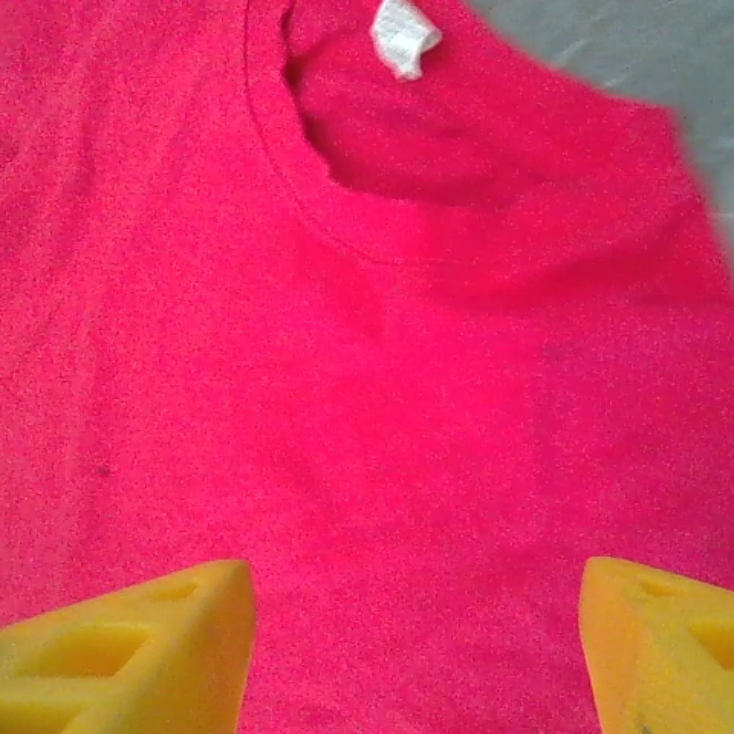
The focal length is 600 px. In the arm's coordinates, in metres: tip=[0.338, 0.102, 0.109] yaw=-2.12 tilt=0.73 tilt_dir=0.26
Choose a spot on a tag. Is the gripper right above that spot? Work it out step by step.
Tag: pixel (402, 34)
Spot straight below the gripper: (587, 494)
Gap right in the picture ≈ -0.053 m
Gap up in the picture ≈ 0.141 m
Picture right, in the arm's axes = (cos(yaw), sin(yaw)) = (cos(-2.12), sin(-2.12)) = (-0.522, -0.853)
Picture up, in the arm's axes = (-sin(yaw), cos(yaw)) = (0.853, -0.522)
Move = gap right × picture right + gap up × picture up = -0.053 × (-0.522, -0.853) + 0.141 × (0.853, -0.522) = (0.148, -0.028) m
Goal = tip + move = (0.338, 0.102) + (0.148, -0.028) = (0.486, 0.074) m
Distance to move = √(0.148² + (-0.028)²) = 0.151 m
Lined up (within 0.02 m)? 0.151 ≥ 0.02, so no
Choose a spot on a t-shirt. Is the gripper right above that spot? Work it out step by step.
T-shirt: pixel (405, 344)
Spot straight below the gripper: (587, 494)
Gap right in the picture ≈ -0.057 m
Gap up in the picture ≈ 0.044 m
Picture right, in the arm's axes = (cos(yaw), sin(yaw)) = (cos(-2.12), sin(-2.12)) = (-0.522, -0.853)
Picture up, in the arm's axes = (-sin(yaw), cos(yaw)) = (0.853, -0.522)
Move = gap right × picture right + gap up × picture up = -0.057 × (-0.522, -0.853) + 0.044 × (0.853, -0.522) = (0.067, 0.026) m
Goal = tip + move = (0.338, 0.102) + (0.067, 0.026) = (0.405, 0.128) m
Distance to move = √(0.067² + 0.026²) = 0.072 m
Lined up (within 0.02 m)? 0.072 ≥ 0.02, so no
